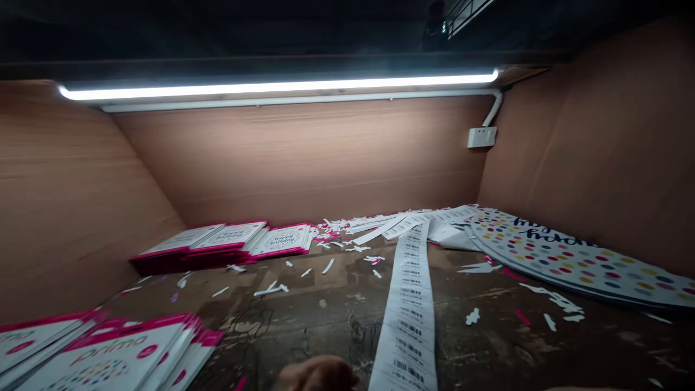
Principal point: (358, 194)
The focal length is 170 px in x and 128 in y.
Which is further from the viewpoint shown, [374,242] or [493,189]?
[493,189]

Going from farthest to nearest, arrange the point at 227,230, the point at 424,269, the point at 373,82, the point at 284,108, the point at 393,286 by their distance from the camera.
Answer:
the point at 227,230
the point at 284,108
the point at 373,82
the point at 424,269
the point at 393,286

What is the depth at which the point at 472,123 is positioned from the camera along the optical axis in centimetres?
63.6

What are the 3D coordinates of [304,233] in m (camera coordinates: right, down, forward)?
(-0.191, 0.183, 0.606)

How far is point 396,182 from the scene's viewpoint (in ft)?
2.330

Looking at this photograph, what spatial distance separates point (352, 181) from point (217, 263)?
21.05 inches

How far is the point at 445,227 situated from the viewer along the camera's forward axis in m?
0.559

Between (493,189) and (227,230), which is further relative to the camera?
(493,189)

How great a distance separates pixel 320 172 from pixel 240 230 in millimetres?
378

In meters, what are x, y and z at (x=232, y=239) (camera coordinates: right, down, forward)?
(-0.382, 0.182, 0.517)

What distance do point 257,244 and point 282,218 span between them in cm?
14.7

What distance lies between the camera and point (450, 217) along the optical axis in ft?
2.192

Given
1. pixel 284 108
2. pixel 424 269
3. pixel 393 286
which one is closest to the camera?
pixel 393 286

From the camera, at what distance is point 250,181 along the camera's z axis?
2.071 ft

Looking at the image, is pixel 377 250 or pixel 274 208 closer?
pixel 377 250

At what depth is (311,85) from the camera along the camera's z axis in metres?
0.470

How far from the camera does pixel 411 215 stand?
0.649m

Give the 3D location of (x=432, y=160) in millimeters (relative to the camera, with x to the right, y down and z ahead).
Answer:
(301, -186, 691)

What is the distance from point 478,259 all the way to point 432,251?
0.110 meters

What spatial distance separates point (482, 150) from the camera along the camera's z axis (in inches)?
27.44

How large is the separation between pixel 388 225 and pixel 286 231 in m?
0.378

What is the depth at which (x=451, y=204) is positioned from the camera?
78.9 centimetres

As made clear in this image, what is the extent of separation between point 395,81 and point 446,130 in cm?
29.1
